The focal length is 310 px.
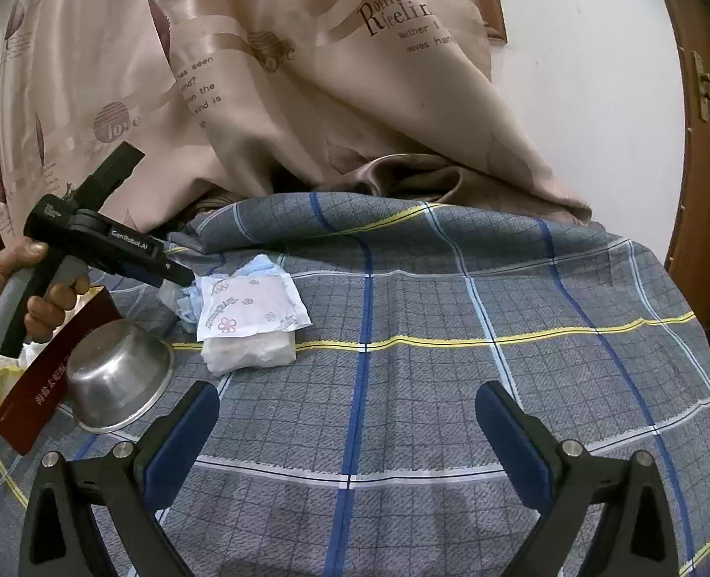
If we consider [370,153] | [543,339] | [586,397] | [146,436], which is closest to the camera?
[146,436]

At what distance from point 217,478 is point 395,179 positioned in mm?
363

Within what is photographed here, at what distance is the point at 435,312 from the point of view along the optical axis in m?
0.26

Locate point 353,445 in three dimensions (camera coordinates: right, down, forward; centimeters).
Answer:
(0.0, 8.9, 15.8)

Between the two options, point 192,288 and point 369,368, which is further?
point 192,288

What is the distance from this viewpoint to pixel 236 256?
38.9 centimetres

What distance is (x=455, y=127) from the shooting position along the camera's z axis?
27.7 centimetres

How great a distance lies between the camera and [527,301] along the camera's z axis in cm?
25.5

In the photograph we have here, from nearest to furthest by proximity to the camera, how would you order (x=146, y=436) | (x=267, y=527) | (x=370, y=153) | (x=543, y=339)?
(x=146, y=436)
(x=267, y=527)
(x=543, y=339)
(x=370, y=153)

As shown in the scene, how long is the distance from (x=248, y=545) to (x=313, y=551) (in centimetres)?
3.3

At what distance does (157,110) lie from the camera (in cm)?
36.7

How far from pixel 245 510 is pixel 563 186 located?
429mm

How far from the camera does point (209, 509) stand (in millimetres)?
121

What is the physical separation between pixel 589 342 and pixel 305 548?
0.810 feet

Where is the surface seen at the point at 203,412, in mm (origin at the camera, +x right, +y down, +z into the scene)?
(-51, 42, 89)

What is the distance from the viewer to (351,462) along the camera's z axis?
14.8cm

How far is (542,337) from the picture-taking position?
0.21 m

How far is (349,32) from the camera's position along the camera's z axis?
0.27 m

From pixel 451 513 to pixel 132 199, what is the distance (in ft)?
1.97

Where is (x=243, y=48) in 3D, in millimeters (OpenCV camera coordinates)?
(-132, -292, 268)

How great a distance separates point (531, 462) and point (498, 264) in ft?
0.89

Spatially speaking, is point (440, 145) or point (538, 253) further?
point (440, 145)

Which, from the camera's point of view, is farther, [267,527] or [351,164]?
[351,164]
